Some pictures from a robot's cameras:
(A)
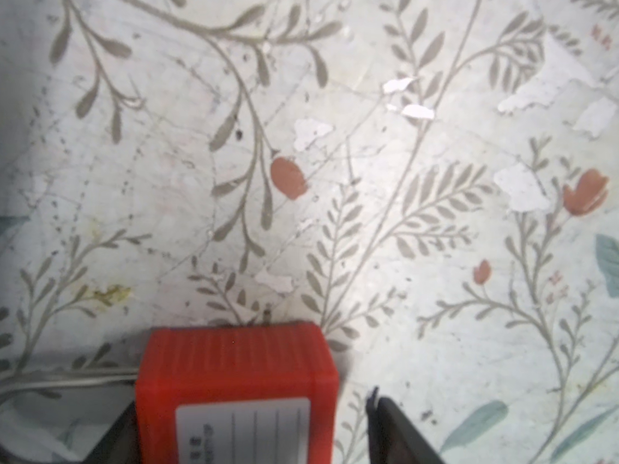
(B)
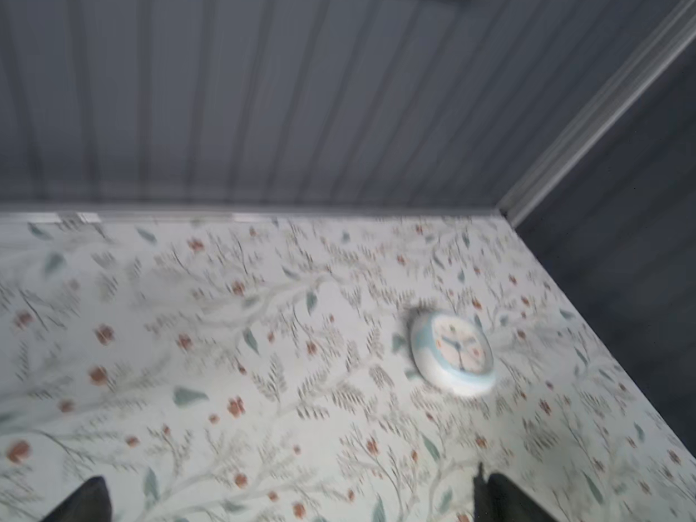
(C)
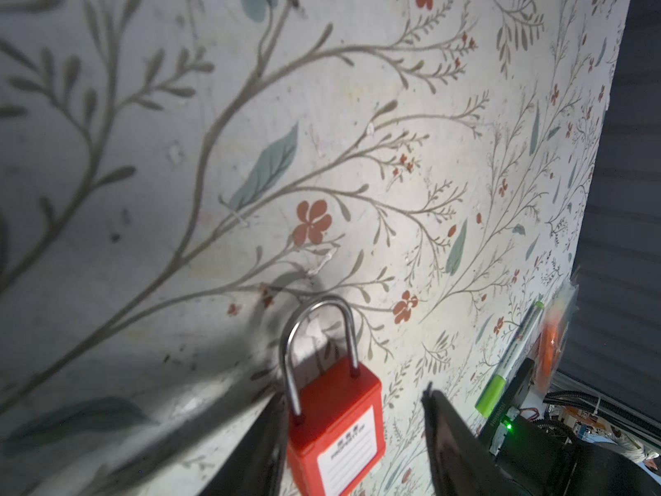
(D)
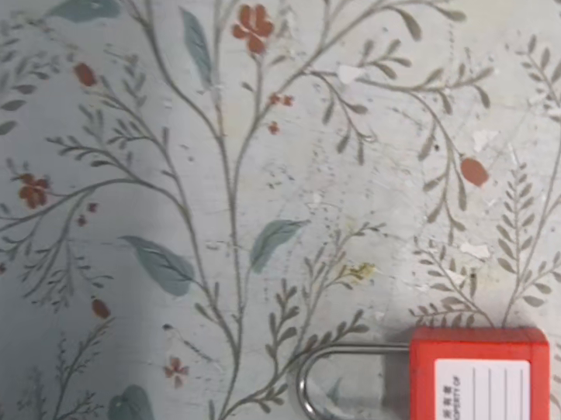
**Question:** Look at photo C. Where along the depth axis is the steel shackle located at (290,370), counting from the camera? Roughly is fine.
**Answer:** Roughly 4 in.

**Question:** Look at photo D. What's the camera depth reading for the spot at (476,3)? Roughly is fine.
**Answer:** Roughly 7 in.

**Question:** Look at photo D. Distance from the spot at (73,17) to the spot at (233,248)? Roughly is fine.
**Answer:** Roughly 4 in.

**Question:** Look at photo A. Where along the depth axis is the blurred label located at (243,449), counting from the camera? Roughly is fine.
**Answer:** Roughly 3 in.

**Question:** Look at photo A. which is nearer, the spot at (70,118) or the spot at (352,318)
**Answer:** The spot at (70,118).

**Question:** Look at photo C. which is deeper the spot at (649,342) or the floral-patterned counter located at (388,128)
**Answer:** The spot at (649,342).

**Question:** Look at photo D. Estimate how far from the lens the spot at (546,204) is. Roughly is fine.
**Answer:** Roughly 7 in.

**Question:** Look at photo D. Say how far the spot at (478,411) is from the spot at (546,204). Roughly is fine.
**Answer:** Roughly 3 in.

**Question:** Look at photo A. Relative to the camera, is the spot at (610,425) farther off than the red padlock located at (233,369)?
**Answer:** Yes.

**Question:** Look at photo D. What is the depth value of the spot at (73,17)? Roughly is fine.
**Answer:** Roughly 9 in.

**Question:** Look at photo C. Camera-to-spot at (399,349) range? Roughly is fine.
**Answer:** Roughly 6 in.

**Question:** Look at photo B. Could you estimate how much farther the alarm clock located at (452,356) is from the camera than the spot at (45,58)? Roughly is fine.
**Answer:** Roughly 6 in.

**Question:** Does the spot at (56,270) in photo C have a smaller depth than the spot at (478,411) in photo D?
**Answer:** Yes.

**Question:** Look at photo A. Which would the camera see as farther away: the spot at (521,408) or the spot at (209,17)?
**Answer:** The spot at (521,408).

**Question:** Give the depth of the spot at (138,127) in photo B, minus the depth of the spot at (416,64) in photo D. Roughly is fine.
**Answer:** 9 in.

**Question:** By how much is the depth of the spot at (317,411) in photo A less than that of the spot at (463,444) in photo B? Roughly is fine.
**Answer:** 13 in.

